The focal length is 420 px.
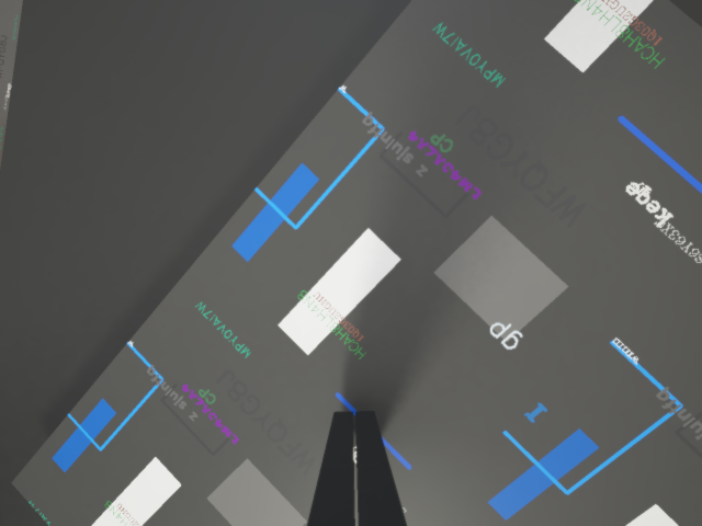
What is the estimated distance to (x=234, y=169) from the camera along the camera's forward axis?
4.74 inches

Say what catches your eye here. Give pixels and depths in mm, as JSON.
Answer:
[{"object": "book", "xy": [437, 294], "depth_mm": 101}]

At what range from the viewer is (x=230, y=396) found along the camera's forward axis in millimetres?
115

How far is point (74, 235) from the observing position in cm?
13.4

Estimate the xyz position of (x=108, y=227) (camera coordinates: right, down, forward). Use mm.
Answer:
(-75, -11, 131)

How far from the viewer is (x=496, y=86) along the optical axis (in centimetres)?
9.4

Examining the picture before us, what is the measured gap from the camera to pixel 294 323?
0.109 m

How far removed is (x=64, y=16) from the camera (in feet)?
0.416

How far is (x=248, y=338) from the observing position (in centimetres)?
11.2

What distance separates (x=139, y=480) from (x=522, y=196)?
0.130 metres

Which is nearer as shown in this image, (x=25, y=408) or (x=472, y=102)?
(x=472, y=102)

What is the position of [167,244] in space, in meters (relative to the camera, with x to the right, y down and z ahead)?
(-0.055, -0.005, 0.127)

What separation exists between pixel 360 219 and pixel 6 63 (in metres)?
1.257

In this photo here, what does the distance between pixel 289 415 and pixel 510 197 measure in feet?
0.254

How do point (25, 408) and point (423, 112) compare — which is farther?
point (25, 408)

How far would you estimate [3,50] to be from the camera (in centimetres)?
96.9

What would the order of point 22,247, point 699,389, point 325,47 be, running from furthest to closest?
point 22,247 → point 325,47 → point 699,389

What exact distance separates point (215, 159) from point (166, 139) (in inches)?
0.66
